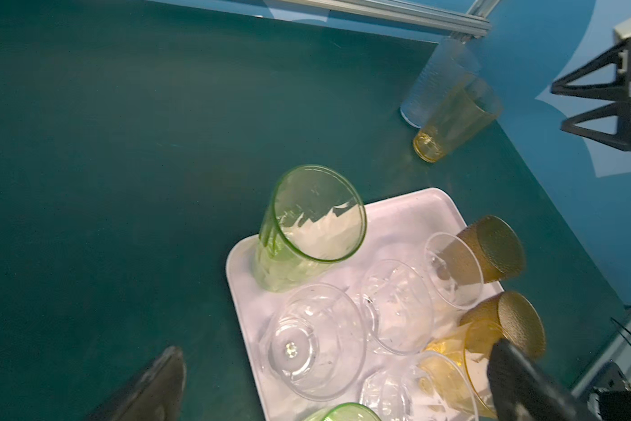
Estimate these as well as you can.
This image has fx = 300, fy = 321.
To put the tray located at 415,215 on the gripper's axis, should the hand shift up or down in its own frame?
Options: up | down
down
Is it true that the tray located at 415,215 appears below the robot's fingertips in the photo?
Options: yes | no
no
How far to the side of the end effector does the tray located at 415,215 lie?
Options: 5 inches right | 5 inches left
5 inches right
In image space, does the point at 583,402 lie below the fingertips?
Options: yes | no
yes
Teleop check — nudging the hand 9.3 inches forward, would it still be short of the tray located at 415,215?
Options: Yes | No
Yes
